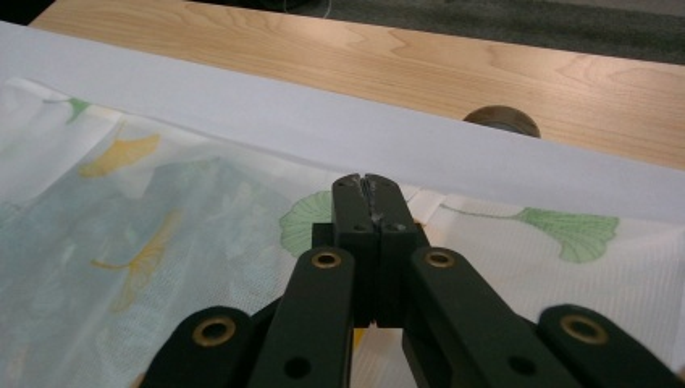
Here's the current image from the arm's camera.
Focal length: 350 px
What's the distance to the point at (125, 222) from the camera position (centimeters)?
19.9 cm
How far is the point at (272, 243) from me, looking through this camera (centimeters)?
18.1 cm
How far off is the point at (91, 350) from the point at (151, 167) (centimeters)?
10.7 cm
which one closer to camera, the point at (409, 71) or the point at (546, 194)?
the point at (546, 194)
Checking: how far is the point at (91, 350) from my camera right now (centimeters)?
16.7 cm
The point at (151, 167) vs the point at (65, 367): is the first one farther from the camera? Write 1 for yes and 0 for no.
1
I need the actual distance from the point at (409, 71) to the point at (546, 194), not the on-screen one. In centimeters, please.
13.7 cm
